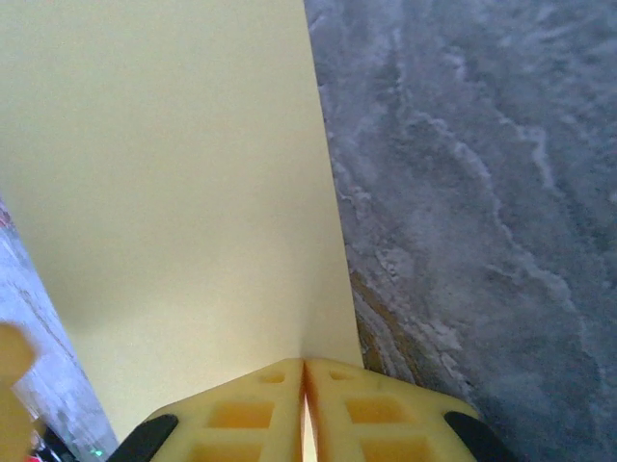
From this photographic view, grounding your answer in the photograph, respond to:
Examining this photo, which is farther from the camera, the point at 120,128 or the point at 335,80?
the point at 120,128

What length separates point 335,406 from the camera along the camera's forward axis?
0.216ft

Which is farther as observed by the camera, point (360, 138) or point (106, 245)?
point (106, 245)

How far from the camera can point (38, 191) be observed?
106 mm

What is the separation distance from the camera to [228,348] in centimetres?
9.9

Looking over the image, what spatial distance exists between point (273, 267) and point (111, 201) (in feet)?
0.157

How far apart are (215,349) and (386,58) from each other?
8.2cm

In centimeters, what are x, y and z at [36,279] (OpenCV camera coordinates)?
(-15.6, 2.7, 21.2)

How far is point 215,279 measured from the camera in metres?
0.091

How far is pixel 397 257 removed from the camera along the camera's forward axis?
0.066m

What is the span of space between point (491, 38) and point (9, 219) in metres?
0.242

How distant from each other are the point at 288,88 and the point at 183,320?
2.70 inches

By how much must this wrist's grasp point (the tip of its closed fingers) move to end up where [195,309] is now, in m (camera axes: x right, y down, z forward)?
(-0.031, -0.015, 0.005)

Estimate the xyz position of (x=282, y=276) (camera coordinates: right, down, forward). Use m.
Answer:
(-0.006, 0.010, 0.081)

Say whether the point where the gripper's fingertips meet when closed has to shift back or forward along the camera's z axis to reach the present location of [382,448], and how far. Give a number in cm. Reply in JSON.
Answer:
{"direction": "back", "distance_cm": 3.5}

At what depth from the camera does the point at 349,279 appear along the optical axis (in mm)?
74

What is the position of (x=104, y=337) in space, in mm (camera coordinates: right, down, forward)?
(-66, 34, 120)

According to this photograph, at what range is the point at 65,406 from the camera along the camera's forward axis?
30.7 cm

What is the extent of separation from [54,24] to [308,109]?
0.065m

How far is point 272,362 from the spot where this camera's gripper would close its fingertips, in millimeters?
11

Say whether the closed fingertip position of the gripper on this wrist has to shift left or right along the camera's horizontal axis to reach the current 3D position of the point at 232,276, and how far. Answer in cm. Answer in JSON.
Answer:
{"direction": "left", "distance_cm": 1.9}

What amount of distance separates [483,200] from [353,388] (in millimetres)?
43

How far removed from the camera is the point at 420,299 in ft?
0.218

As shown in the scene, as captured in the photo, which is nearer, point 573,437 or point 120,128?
point 573,437

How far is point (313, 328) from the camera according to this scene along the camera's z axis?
8.3 centimetres
